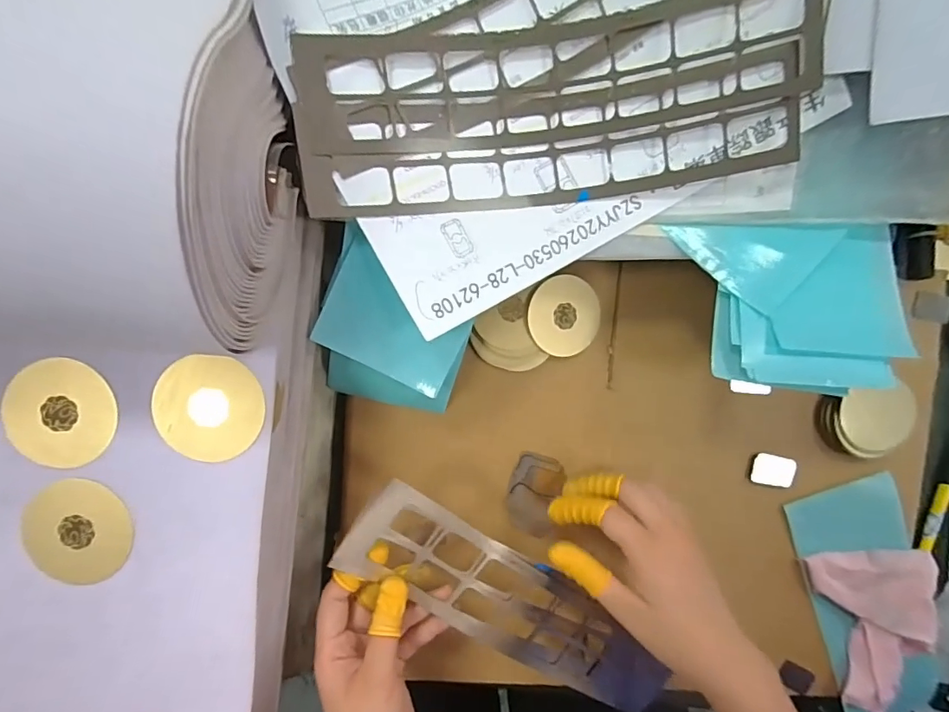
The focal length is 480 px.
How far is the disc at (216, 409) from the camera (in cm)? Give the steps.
Edges: (151, 409), (266, 409)
Real span ≈ 6.5 cm
Span in pixels = 266 - 151 = 115 px
Depth = focal length · real span / span in pixels = 480 · 6.5 / 115 = 27.1 cm
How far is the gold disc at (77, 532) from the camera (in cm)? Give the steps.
Edges: (21, 533), (134, 533)
Real span ≈ 6.4 cm
Span in pixels = 134 - 21 = 113 px
Depth = focal length · real span / span in pixels = 480 · 6.4 / 113 = 27.2 cm
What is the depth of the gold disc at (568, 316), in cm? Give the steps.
Edges: (563, 274), (563, 358)
Real span ≈ 6.4 cm
Span in pixels = 358 - 274 = 84 px
Depth = focal length · real span / span in pixels = 480 · 6.4 / 84 = 36.6 cm
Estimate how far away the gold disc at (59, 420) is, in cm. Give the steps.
Edges: (0, 413), (118, 413)
Real span ≈ 6.5 cm
Span in pixels = 118 - 0 = 118 px
Depth = focal length · real span / span in pixels = 480 · 6.5 / 118 = 26.4 cm
